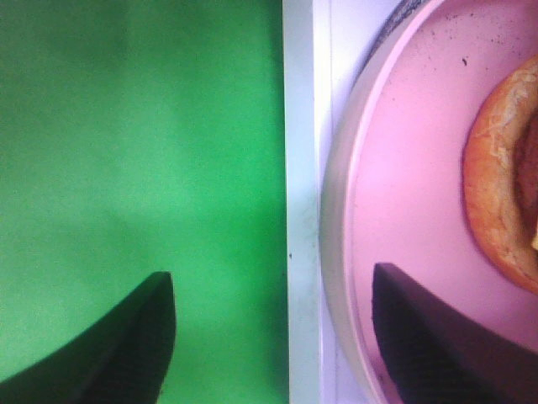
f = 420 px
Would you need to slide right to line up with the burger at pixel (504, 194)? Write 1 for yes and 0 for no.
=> 1
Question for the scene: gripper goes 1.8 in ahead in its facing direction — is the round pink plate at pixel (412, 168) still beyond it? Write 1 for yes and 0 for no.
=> 1
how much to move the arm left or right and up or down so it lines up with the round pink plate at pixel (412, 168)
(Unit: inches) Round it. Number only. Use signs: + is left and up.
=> -3, 0
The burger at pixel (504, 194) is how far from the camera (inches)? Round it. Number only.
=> 7
